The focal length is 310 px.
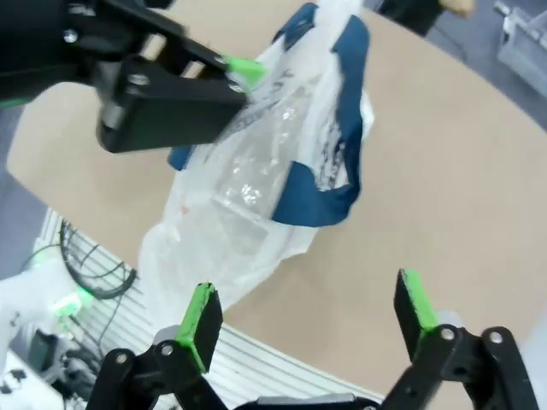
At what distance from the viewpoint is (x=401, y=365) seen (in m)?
0.467

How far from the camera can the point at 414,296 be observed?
10.6cm

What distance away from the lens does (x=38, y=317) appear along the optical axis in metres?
0.570

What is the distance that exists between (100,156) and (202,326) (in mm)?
496

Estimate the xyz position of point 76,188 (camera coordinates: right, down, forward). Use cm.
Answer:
(-36.6, -4.2, 48.7)

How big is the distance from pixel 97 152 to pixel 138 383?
0.517 m

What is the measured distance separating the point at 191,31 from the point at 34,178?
427mm

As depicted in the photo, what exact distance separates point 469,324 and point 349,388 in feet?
0.831

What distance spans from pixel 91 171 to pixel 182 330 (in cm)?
50.3

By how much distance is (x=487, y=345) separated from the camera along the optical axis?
7.3cm

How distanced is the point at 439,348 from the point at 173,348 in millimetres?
83

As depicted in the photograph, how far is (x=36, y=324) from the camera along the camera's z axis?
573 millimetres

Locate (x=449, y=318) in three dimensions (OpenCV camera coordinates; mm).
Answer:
(64, 39, 94)

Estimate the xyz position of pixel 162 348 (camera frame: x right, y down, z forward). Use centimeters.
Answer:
(-3.6, 4.5, 8.9)

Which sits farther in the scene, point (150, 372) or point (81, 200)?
point (81, 200)

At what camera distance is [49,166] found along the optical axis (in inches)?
19.27

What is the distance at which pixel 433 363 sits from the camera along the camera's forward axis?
0.071 metres

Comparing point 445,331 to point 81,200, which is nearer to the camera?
point 445,331

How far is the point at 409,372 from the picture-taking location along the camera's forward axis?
0.228 feet

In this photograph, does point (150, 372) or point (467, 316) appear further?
point (467, 316)

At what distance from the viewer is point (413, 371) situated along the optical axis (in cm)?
6.9
